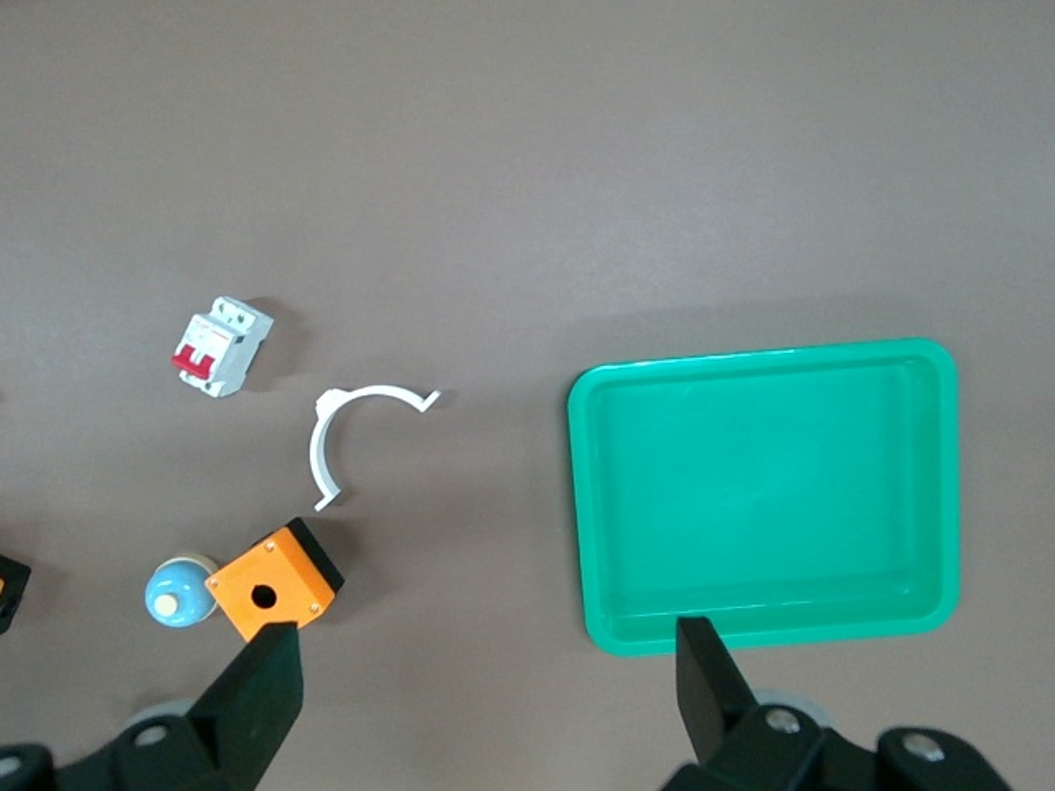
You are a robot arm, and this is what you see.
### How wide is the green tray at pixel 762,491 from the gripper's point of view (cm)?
33.9

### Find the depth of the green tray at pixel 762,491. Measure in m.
0.580

